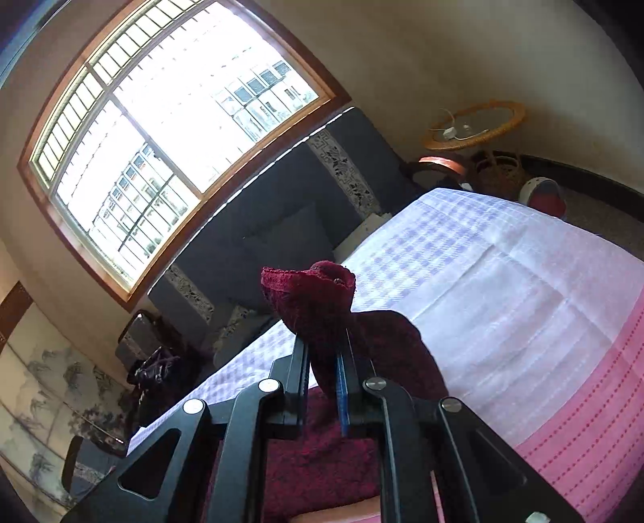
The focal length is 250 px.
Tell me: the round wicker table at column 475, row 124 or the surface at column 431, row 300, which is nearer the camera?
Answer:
The surface at column 431, row 300
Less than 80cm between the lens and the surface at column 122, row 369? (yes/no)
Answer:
No
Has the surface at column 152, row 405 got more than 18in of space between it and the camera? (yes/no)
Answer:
Yes
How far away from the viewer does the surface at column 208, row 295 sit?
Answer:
~122.6cm
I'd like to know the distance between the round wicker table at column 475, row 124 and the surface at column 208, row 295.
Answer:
~152.2cm
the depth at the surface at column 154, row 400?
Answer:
~86.2cm
